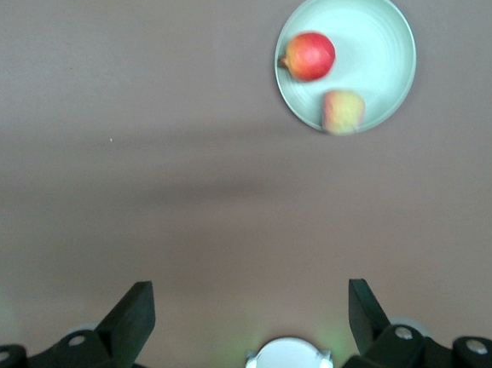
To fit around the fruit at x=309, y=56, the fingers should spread 7.1cm.
